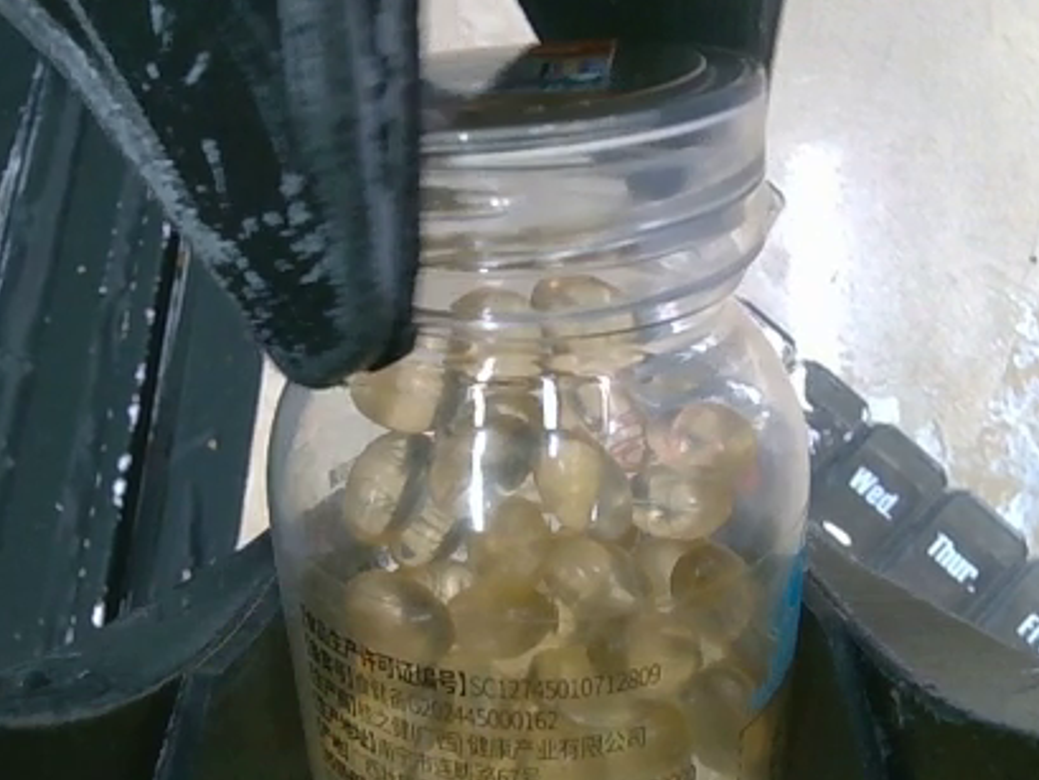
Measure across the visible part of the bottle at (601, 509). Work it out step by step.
True span ≈ 5.0 cm
Edge pixels: (273, 509), (806, 509)
Span in the image = 806 − 273 = 533 px
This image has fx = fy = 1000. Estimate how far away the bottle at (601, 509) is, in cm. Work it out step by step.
Depth = focal length × true span / span in the image = 1000 × 5.0 / 533 = 9.4 cm
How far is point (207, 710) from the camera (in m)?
0.07
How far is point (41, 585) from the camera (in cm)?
32.2
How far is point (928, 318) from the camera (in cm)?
32.2
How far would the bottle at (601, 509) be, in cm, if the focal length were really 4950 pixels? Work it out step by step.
Depth = focal length × true span / span in the image = 4950 × 5.0 / 533 = 46.4 cm
